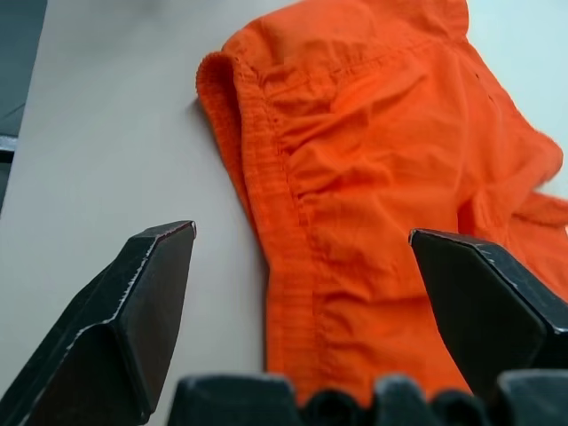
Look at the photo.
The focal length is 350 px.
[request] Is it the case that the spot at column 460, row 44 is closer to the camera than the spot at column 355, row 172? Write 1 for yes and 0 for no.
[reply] 0
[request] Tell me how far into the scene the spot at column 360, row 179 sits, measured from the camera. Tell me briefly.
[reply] Maybe 7.1 inches.
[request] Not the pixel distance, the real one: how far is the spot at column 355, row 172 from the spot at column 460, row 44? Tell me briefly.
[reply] Approximately 7.3 inches.
